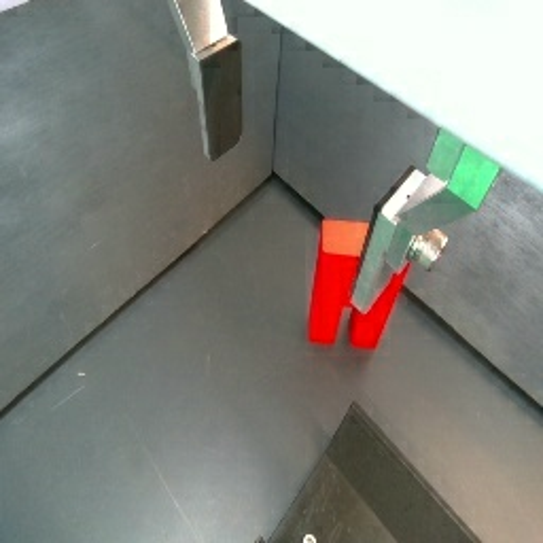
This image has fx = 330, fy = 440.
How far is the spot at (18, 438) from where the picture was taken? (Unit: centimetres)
27.5 cm.
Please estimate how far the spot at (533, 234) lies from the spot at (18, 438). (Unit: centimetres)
45.2 cm.
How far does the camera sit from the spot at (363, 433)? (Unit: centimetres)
24.4 cm.
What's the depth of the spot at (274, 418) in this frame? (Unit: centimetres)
28.2 cm.
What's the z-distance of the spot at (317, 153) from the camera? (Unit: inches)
14.8 in.
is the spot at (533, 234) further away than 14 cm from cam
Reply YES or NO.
YES.
